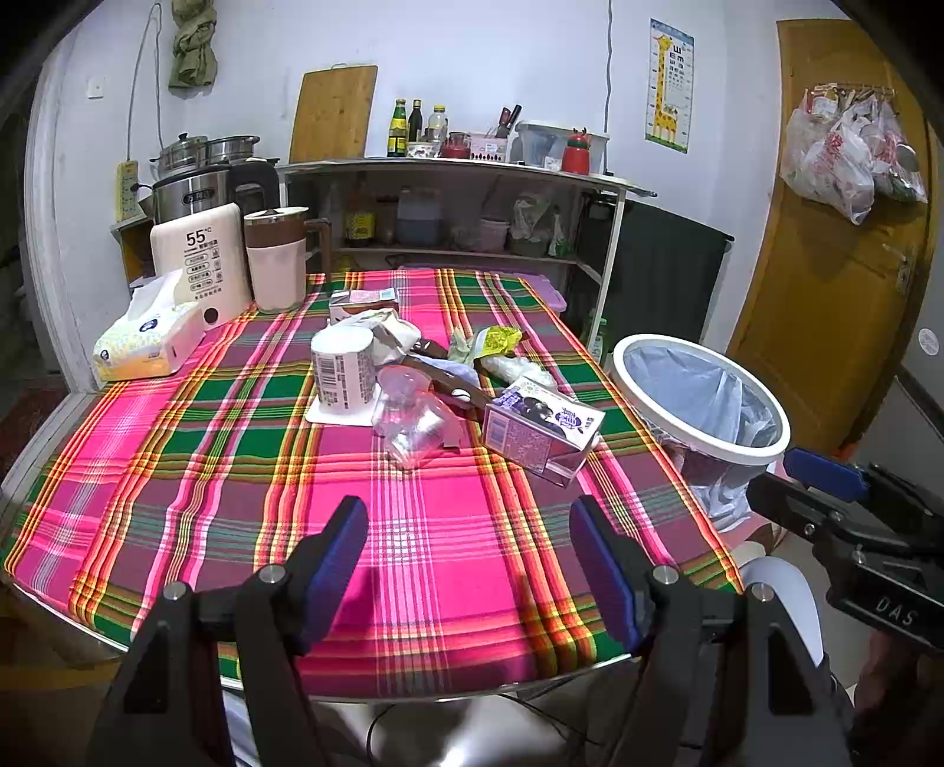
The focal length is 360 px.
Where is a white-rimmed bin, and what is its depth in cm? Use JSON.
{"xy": [719, 424], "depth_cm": 42.0}
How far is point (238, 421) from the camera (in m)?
0.256
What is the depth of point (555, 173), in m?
0.828
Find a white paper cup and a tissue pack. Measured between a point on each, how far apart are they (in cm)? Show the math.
White paper cup: at (346, 376), depth ≈ 24.9 cm
Tissue pack: at (162, 347), depth ≈ 27.6 cm
Gap in the image plane ≈ 23.4 cm
Depth gap = 27.6 - 24.9 = 2.7 cm
Distance = sqrt(gap in the image plane^2 + depth gap^2) = sqrt(23.4^2 + 2.7^2) = 23.6 cm
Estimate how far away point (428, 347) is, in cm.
34.4
